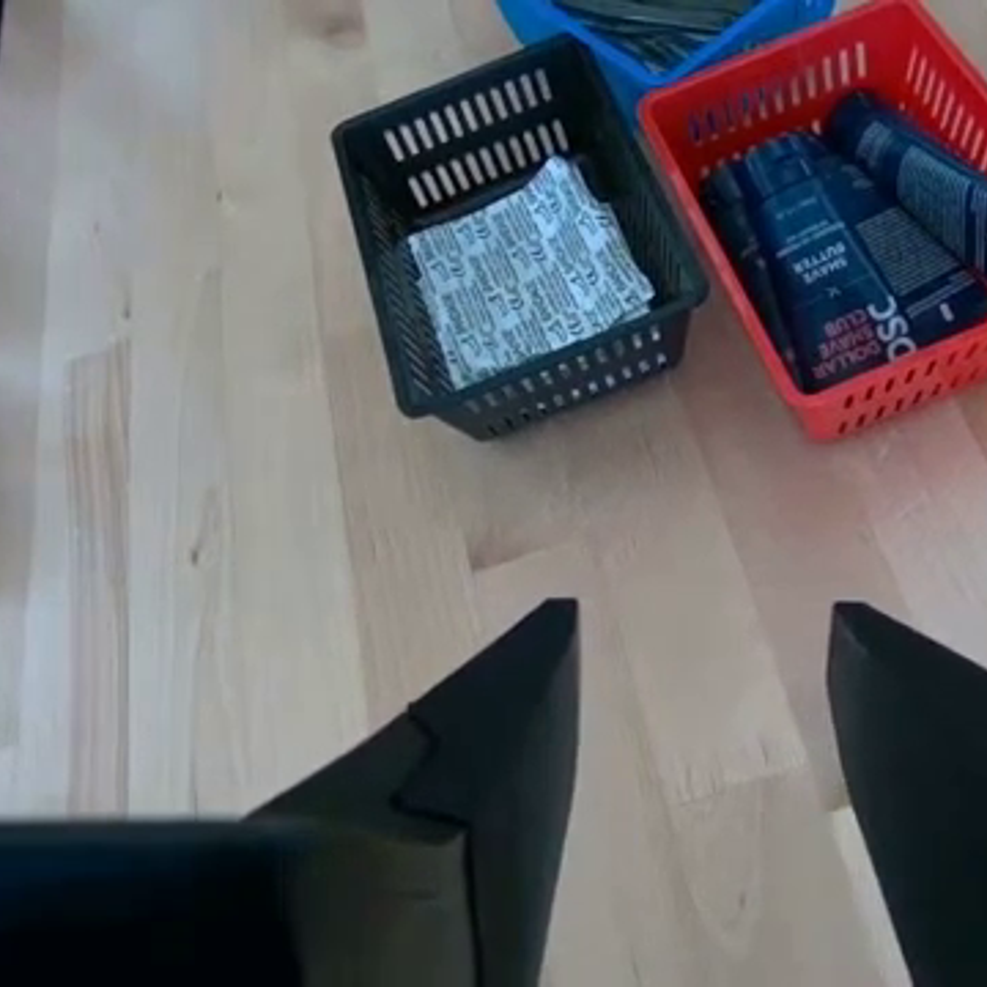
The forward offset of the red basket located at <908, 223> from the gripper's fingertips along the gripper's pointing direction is 25.2 centimeters.
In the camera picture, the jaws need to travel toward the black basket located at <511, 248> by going up.
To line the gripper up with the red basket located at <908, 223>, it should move 9.4 centimeters right and 3.3 centimeters up.
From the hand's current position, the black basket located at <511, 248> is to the left.
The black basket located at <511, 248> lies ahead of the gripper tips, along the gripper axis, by 29.0 centimeters.
